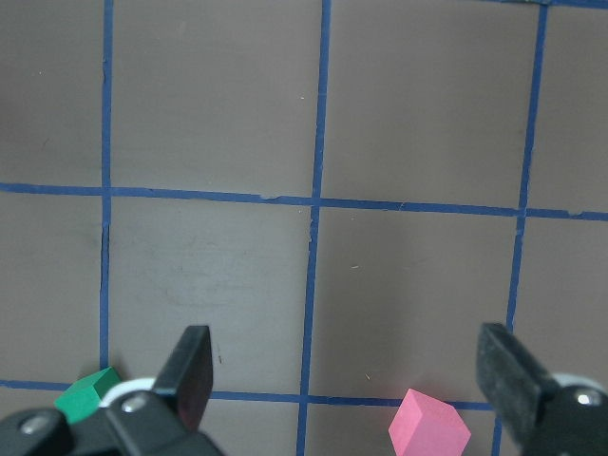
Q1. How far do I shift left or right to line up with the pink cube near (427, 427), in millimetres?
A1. 106 millimetres right.

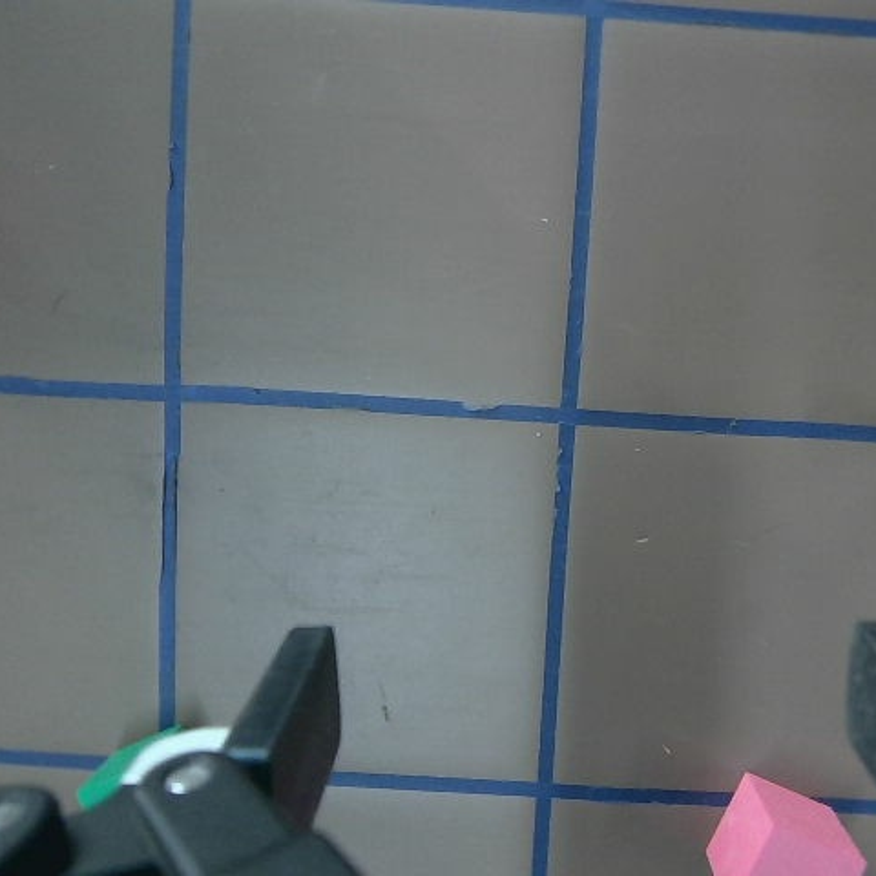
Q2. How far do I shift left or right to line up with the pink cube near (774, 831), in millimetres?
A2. 118 millimetres right.

